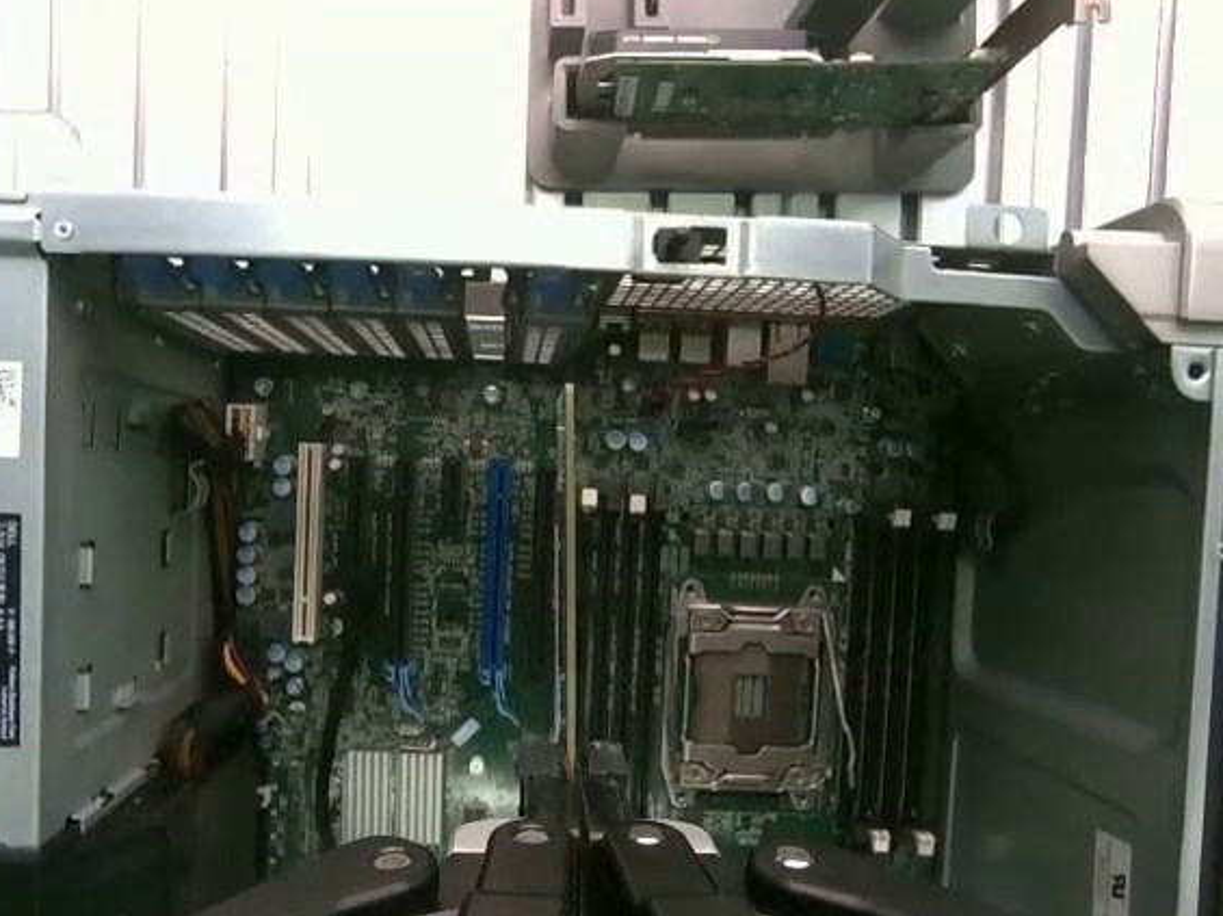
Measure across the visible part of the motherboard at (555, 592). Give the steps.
Actual span ≈ 31.2 cm
Edge pixels: (237, 597), (939, 586)
Span in the image = √((939 - 237)² + (597 - 586)²) = 702 px
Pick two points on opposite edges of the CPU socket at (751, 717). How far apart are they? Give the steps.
Actual span ≈ 8.2 cm
Edge pixels: (748, 788), (758, 607)
Span in the image = √((758 - 748)² + (788 - 607)²) = 181 px
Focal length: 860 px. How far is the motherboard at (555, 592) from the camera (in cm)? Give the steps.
Depth = focal length · actual span / span in the image = 860 · 31.2 / 702 = 38.2 cm
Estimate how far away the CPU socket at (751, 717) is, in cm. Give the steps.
Depth = focal length · actual span / span in the image = 860 · 8.2 / 181 = 39.0 cm
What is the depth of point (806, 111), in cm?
34.9
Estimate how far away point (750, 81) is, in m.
0.325
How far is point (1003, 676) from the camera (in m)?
0.351
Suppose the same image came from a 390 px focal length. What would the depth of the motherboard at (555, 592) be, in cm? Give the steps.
Depth = focal length · actual span / span in the image = 390 · 31.2 / 702 = 17.3 cm
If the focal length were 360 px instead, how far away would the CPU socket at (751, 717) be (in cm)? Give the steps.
Depth = focal length · actual span / span in the image = 360 · 8.2 / 181 = 16.3 cm
